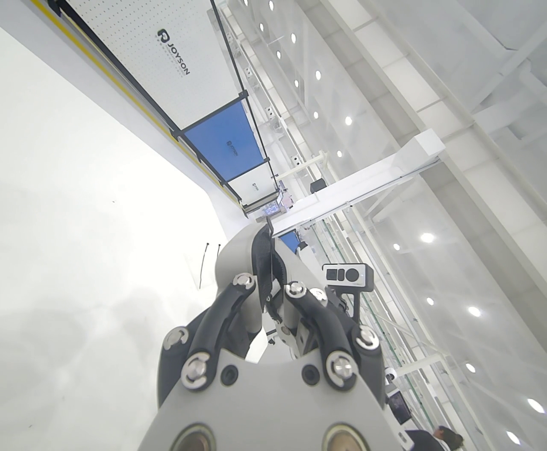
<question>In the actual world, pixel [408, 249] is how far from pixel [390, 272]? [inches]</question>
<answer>36.5 in.</answer>
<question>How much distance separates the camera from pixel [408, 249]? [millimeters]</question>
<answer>3654 mm.</answer>
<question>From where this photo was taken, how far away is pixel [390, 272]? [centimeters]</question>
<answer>437.8 cm.</answer>
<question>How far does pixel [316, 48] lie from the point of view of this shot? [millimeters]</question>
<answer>3521 mm.</answer>
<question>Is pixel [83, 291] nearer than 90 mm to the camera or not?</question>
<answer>No.</answer>
